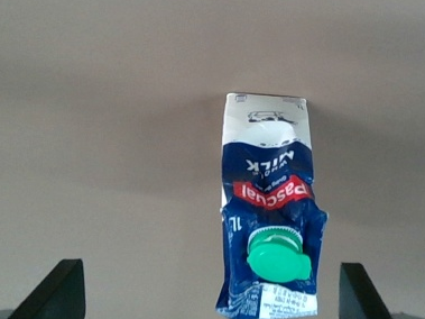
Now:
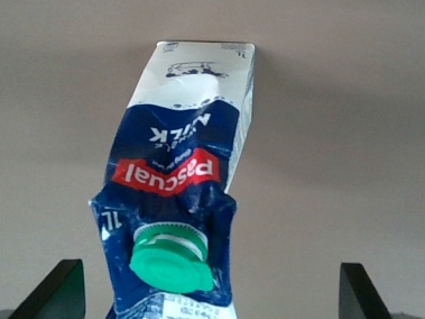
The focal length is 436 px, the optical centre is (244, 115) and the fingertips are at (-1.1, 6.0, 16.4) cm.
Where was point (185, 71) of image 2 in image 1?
[263, 118]
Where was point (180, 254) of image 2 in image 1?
[290, 249]
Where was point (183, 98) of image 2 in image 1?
[266, 138]
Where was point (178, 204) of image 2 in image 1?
[282, 215]
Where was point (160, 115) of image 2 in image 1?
[251, 150]
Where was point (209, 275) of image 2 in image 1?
[308, 266]
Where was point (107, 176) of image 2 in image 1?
[228, 192]
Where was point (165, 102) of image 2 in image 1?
[253, 141]
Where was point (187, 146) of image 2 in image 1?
[283, 174]
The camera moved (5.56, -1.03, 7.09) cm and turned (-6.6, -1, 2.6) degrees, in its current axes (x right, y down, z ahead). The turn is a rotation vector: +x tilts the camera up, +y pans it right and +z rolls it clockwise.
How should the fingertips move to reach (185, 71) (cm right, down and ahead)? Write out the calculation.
Same point in image 1: (263, 118)
Lens distortion: small
Corrected for the turn = (263, 118) rotated by (6.6, 1, -2.6) degrees = (270, 67)
Parallax in x = 270 - 185 = 85 px
Pixels from centre = 270 - 244 = 26 px
Depth = (focal length * move right - pixels from centre * move ahead) / parallax = (436 * 5.56 - 26 * 7.09) / 85 = (2424.16 - 184.34) / 85 = 2239.82 / 85 = 26.4 cm
Right of the camera = (x - centre x) * depth / focal length = (185 - 244) * 26.4 / 436 = -3.6 cm
Down from the camera = (y - centre y) * depth / focal length = (71 - 115) * 26.4 / 436 = -2.7 cm
Offset = (right, down, depth) - fingertips = (-3.6, -2.7, 26.4) - (-1.1, 6.0, 16.4) = (-2.5, -8.7, 10.0) cm
Between the fingers? no
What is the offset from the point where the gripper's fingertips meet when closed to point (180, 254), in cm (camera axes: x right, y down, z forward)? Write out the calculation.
Same point in image 1: (290, 249)
Lens distortion: small
Corrected for the turn = (290, 249) rotated by (6.6, 1, -2.6) degrees = (301, 194)
Parallax in x = 301 - 180 = 121 px
Pixels from centre = 301 - 244 = 57 px
Depth = (focal length * move right - pixels from centre * move ahead) / parallax = (436 * 5.56 - 57 * 7.09) / 121 = (2424.16 - 404.13) / 121 = 2020.03 / 121 = 16.7 cm
Right of the camera = (x - centre x) * depth / focal length = (180 - 244) * 16.7 / 436 = -2.5 cm
Down from the camera = (y - centre y) * depth / focal length = (254 - 115) * 16.7 / 436 = 5.3 cm
Offset = (right, down, depth) - fingertips = (-2.5, 5.3, 16.7) - (-1.1, 6.0, 16.4) = (-1.4, -0.7, 0.3) cm
Between the fingers? yes
